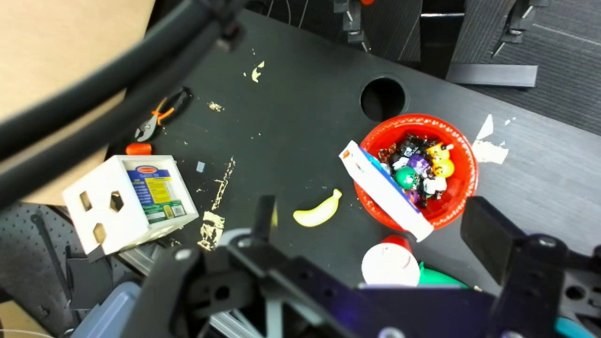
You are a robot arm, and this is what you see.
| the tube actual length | 6.8 inches |
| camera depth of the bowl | 19.9 inches |
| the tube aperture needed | 1.6 inches |
